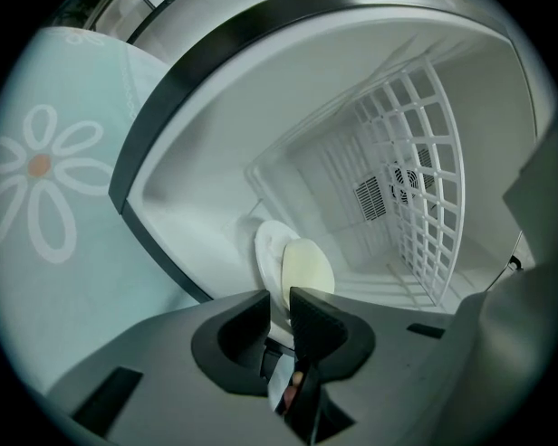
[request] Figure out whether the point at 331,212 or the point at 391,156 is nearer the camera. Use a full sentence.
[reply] Comparing the point at 391,156 with the point at 331,212, the nearer to the camera is the point at 391,156.
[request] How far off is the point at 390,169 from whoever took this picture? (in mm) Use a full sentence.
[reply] The point at 390,169 lies at roughly 153 mm from the camera.
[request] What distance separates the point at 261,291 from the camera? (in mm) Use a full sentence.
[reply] The distance between the camera and the point at 261,291 comes out to 99 mm.
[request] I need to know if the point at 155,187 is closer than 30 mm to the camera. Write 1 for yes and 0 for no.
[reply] 0
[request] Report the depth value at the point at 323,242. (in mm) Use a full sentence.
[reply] Looking through the camera, the point at 323,242 is about 286 mm away.
